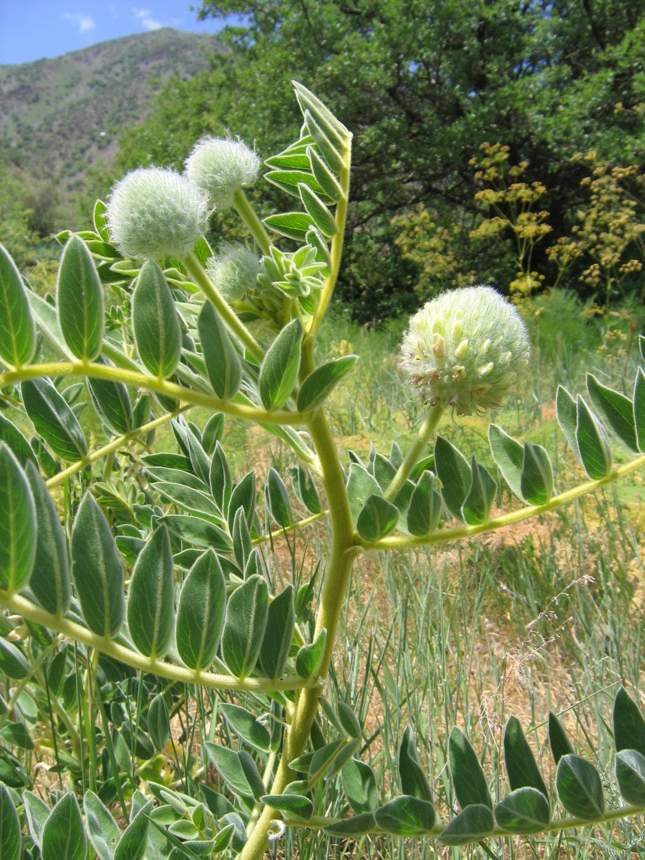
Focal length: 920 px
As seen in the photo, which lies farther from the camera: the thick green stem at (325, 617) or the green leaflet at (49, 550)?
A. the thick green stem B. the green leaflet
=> A. the thick green stem
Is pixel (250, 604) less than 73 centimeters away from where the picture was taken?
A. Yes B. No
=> A. Yes
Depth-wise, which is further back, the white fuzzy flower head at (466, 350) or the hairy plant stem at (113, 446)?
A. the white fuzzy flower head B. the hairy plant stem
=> B. the hairy plant stem
